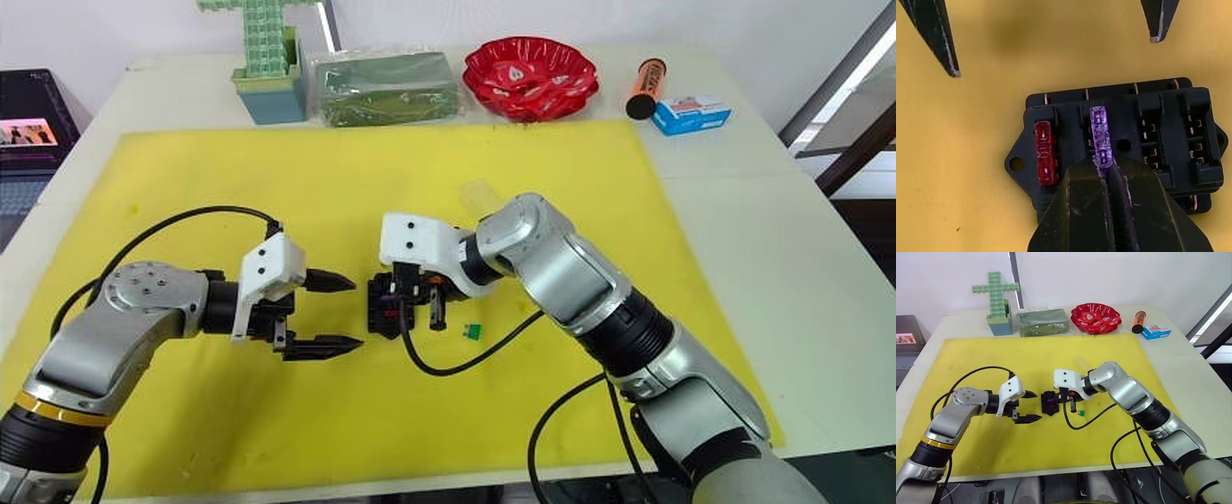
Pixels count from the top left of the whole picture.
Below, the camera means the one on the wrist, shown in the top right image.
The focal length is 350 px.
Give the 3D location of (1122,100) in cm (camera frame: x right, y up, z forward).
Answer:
(2.1, 0.9, 12.2)

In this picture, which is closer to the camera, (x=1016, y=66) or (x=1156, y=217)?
(x=1156, y=217)

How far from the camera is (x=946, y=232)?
0.418 feet

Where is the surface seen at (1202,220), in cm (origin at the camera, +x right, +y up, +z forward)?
(5.5, -3.8, 13.3)

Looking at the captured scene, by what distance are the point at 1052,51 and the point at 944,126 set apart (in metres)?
0.055

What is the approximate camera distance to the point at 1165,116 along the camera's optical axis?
12.0 centimetres

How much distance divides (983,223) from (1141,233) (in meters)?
0.081

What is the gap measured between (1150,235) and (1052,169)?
0.182 ft

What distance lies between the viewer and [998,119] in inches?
5.55

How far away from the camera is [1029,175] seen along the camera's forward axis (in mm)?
123

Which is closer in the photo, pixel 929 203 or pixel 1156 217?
pixel 1156 217

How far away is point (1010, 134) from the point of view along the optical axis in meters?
0.139

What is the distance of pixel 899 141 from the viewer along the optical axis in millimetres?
136

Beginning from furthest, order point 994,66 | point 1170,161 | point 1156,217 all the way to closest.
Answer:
1. point 994,66
2. point 1170,161
3. point 1156,217

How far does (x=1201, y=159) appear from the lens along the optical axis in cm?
11.7

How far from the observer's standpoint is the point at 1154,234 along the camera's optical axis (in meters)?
0.063

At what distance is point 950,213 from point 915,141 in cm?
3.2
